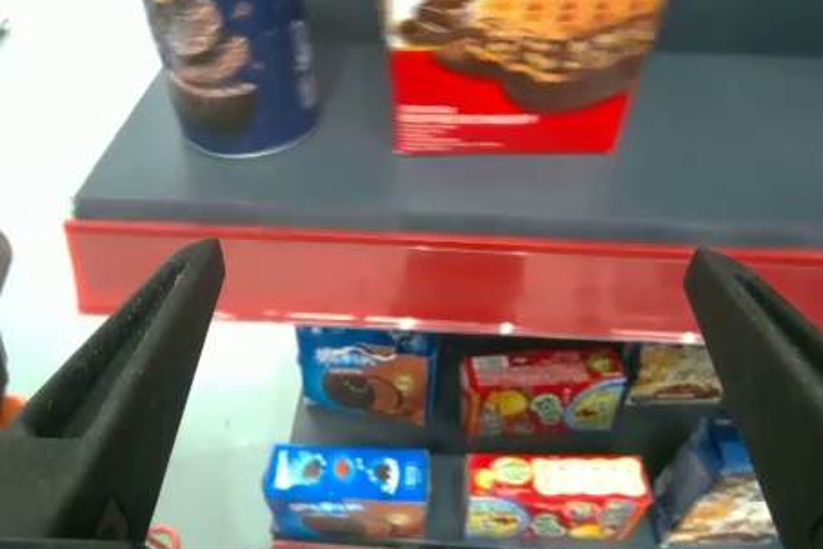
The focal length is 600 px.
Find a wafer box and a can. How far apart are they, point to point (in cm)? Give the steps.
Wafer box: at (518, 39), depth ~ 21.8 cm
Can: at (222, 8), depth ~ 21.3 cm
Difference in the image plane ~ 10.8 cm
Depth difference = 21.8 - 21.3 = 0.5 cm
Distance = sqrt(difference in the image plane**2 + depth difference**2) = sqrt(10.8**2 + 0.5**2) = 10.8 cm
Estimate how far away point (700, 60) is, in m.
0.307
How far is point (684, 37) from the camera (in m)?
0.322
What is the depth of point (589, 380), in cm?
56.2
